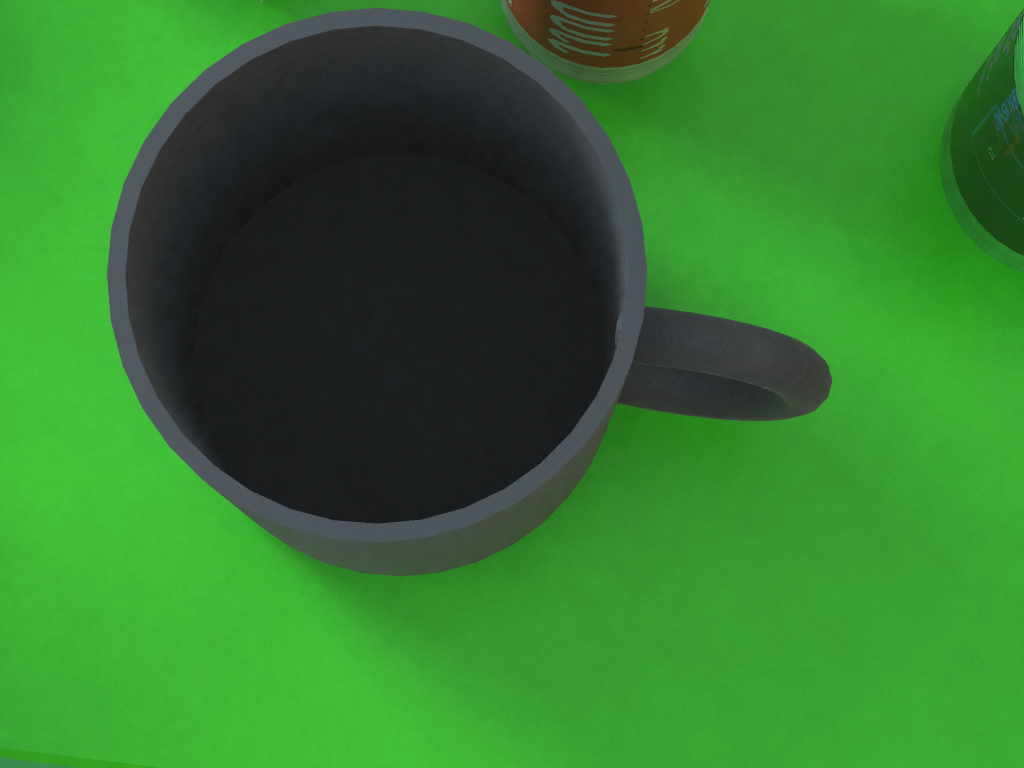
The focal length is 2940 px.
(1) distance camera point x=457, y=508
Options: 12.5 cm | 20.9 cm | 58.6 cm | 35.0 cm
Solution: 58.6 cm
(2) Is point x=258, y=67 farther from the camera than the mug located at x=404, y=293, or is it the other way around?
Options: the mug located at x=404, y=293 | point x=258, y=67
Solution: the mug located at x=404, y=293
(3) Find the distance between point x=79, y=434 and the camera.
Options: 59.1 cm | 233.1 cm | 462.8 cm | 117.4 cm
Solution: 59.1 cm
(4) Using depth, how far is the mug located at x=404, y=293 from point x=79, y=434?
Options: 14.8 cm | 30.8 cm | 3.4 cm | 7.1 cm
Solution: 7.1 cm
